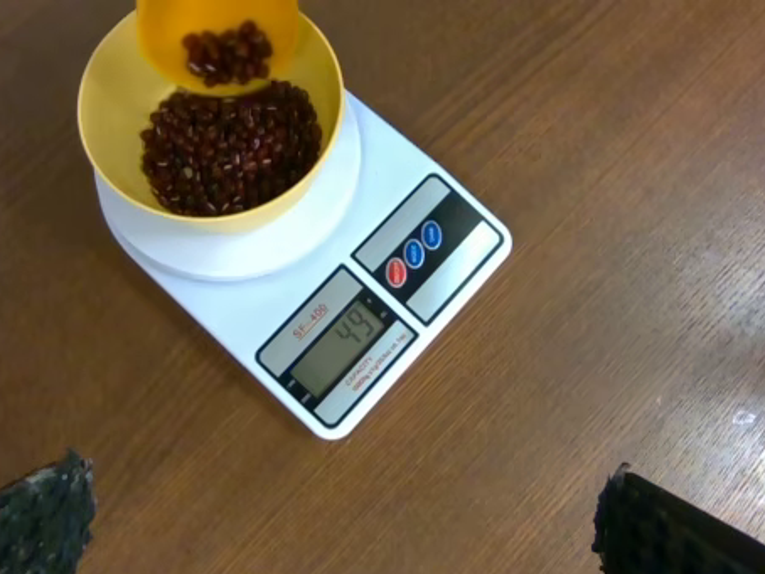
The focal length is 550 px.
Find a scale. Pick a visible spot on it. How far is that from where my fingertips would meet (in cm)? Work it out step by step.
Where the fingertips would meet: at (347, 497), depth ≈ 9.5 cm
Scale: at (324, 293), depth ≈ 28.8 cm
Forward = object depth - fingertip depth = 28.8 - 9.5 = 19.3 cm
Right of the fingertips ≈ -1.4 cm
Down from the fingertips ≈ -3.9 cm
Distance = √(forward² + right² + down²) = √(19.3² + (-1.4)² + (-3.9)²) = 19.7 cm
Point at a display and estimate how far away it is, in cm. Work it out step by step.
Pixel: (354, 330)
Edge pixels: (303, 384), (370, 313)
Size in pixels = √((370 - 303)² + (384 - 313)²) = 98 px
Physical size ≈ 5.1 cm
Distance = focal length × physical size / size in pixels = 550 × 5.1 / 98 = 28.6 cm
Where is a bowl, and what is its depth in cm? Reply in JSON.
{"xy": [125, 86], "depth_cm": 26.7}
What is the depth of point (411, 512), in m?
0.28
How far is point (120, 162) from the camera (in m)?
0.26
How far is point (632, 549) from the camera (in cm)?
8.9
